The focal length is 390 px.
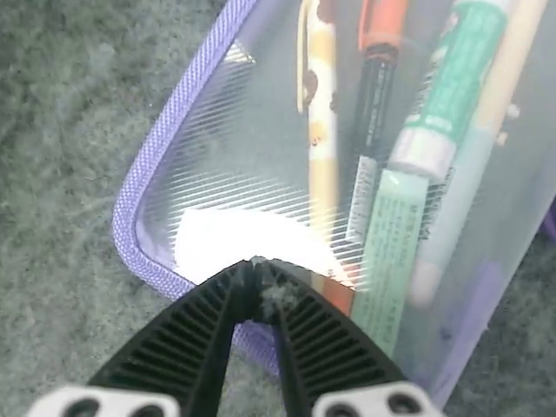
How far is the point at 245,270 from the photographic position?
4.58 inches

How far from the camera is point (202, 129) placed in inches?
5.88

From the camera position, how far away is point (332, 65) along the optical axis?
15.1 cm

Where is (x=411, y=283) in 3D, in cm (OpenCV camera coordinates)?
(4.4, 2.6, 13.7)

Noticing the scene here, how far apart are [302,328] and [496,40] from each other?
13.0 centimetres

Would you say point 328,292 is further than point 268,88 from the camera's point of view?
No

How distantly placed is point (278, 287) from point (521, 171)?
101 mm

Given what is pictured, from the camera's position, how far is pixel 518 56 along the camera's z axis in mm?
149

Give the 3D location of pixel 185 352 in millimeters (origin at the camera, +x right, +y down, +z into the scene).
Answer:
(-23, 33, 89)

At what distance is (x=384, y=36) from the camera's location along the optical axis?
0.499 ft

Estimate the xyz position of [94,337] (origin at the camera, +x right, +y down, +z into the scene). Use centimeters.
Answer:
(-6.8, 4.5, 13.9)

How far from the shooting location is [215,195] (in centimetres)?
14.5

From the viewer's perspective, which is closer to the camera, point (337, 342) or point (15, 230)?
point (337, 342)

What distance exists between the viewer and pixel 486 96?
0.482 ft

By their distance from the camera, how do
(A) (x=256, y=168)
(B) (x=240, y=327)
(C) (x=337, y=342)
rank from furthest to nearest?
1. (A) (x=256, y=168)
2. (B) (x=240, y=327)
3. (C) (x=337, y=342)

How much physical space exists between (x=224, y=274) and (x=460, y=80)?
0.363ft

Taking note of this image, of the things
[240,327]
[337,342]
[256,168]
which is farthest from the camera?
[256,168]

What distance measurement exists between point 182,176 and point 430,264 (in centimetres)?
9.5

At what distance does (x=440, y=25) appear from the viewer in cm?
15.1

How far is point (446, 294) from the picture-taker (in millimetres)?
137

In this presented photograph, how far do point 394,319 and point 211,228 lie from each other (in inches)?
2.83

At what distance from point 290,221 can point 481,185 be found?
71 millimetres
